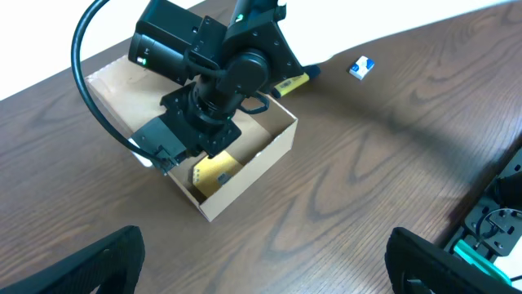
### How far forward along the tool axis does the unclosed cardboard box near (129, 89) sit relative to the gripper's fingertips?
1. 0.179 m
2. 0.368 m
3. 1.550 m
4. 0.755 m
2

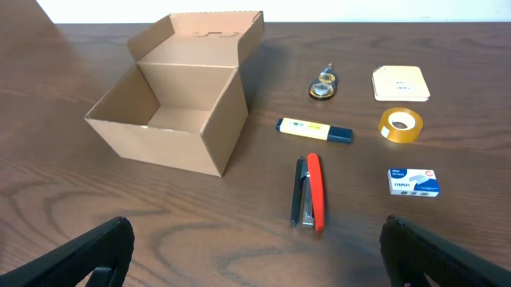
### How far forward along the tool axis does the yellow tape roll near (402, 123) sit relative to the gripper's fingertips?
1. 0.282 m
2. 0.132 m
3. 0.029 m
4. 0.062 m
1

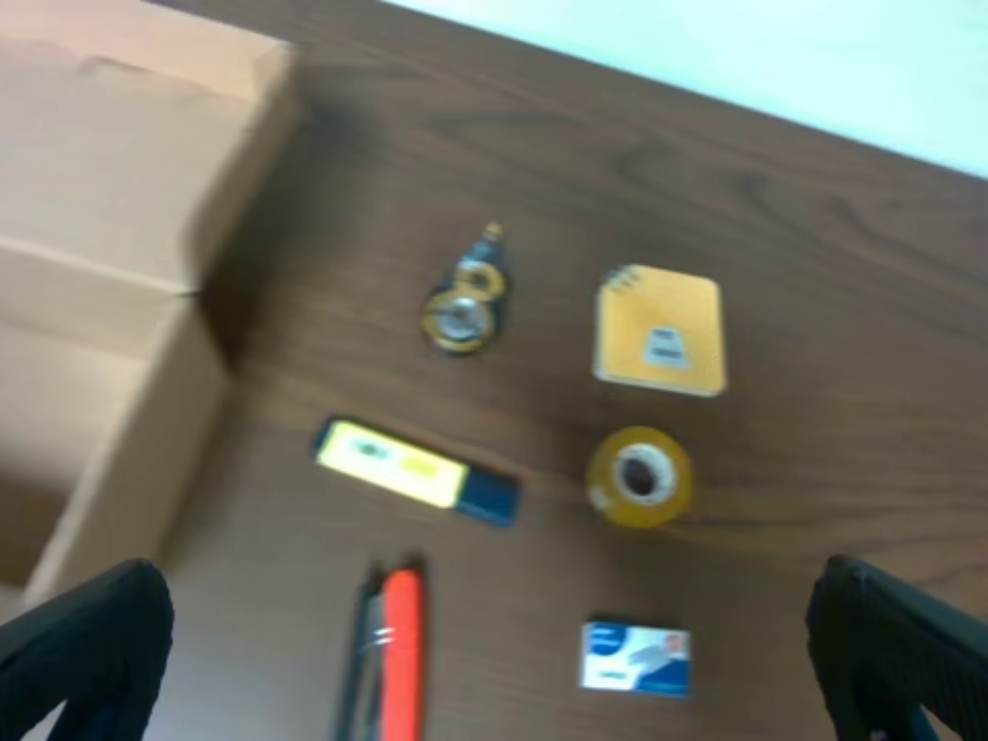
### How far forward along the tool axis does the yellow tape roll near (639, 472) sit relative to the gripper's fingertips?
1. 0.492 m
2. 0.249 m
2

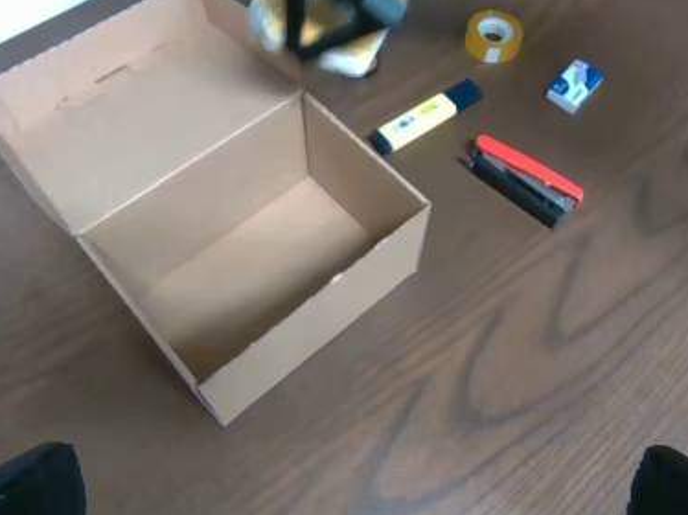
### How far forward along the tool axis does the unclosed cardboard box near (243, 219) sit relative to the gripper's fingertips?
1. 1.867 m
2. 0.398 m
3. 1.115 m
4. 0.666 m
2

